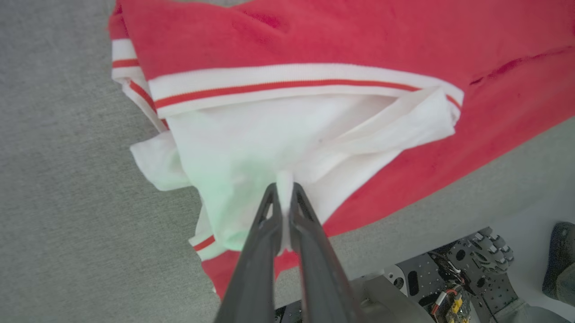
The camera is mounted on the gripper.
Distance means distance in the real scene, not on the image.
Q: How far off is point (445, 52) from point (453, 226)? Roughly is fine.
A: Looks like 14 cm.
Q: Less than 6 cm from the camera: is that where point (354, 51) is? Answer yes or no.
A: no
Q: Which one is closer up, point (99, 125) or point (453, 226)?
A: point (99, 125)
Q: What's the range from the camera to point (445, 52)? Roughly is fine.
A: Depth: 15 cm.
Q: Point (332, 114) and point (364, 222): which one is nearer to the camera?
A: Looks like point (332, 114).
Q: How far does point (121, 93) lie from the point of view of this shot? Roughly is fine.
A: I'd say 12 cm.
Q: Distance from point (121, 93) to point (364, 222)? Roughly is fine.
A: Best guess: 18 cm.
Q: Give an estimate of the distance between point (332, 114) and point (99, 125). Roughly is fine.
A: They're about 13 cm apart.
